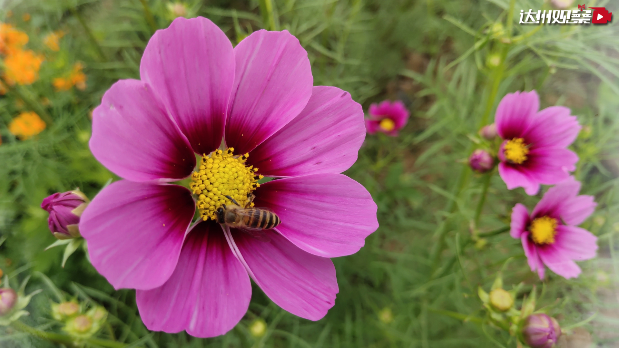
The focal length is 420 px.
how far away is the pink cosmos flower bud near (65, 213) from the camera in this shot
(A) 17.6 centimetres (B) 35.6 centimetres (C) 8.7 centimetres
C
i need the depth for the honey bee
(A) 19.0 centimetres (B) 91.5 centimetres (C) 41.7 centimetres (D) 8.6 centimetres
D
Distance between the pink petal near (192, 77) and the yellow pollen disc near (223, 181) please
(A) 7.0 centimetres (B) 1.2 centimetres (C) 3.9 centimetres (D) 2.2 centimetres
D
Using depth, how far is the pink cosmos flower bud near (65, 213) from the spot at pixel (93, 227)?
(A) 4.0 centimetres (B) 13.7 centimetres (C) 2.2 centimetres (D) 7.4 centimetres
C
What depth does the camera see the yellow pollen disc near (223, 181) at?
(A) 4.3 centimetres (B) 9.0 centimetres
B
Estimate the distance between the camera and the pink petal near (192, 77).
(A) 3.0 centimetres (B) 5.1 centimetres (C) 8.4 centimetres
C
Along the viewing direction, how far away is the spot at pixel (272, 73)?
(A) 8.9 centimetres (B) 5.0 centimetres
A
Estimate how far the honey bee near (246, 217) lies from the spot at pixel (184, 294) in the physical scene.
1.9 centimetres
